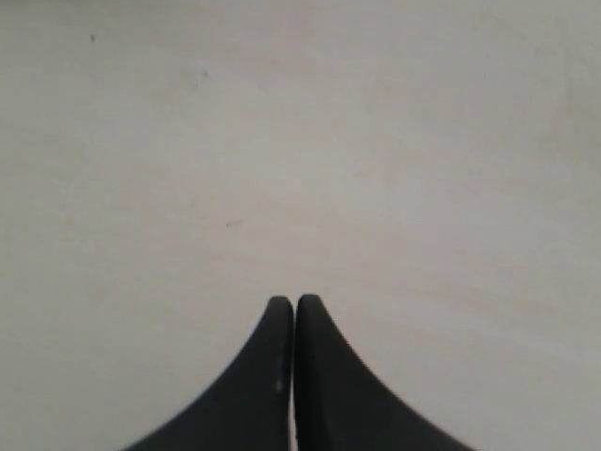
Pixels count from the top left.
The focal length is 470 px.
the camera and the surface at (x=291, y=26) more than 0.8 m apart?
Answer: No.
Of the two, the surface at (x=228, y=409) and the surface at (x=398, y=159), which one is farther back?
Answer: The surface at (x=398, y=159).
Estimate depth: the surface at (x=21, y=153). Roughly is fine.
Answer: 0.27 m.
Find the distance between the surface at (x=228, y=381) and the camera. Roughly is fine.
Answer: 0.08 m.
